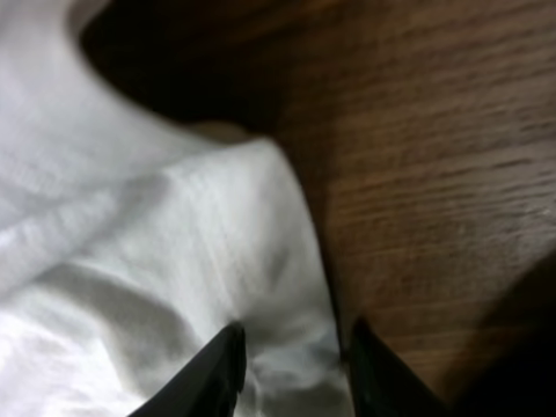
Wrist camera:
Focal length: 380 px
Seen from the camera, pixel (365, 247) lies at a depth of 81 millimetres.
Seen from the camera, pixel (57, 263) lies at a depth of 95 millimetres.
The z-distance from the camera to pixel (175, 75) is 71 millimetres.
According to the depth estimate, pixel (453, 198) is 73 millimetres from the camera.
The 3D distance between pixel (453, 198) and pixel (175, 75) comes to 59 millimetres.
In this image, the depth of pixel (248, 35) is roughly 65 millimetres.
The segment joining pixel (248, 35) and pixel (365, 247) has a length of 48 millimetres.
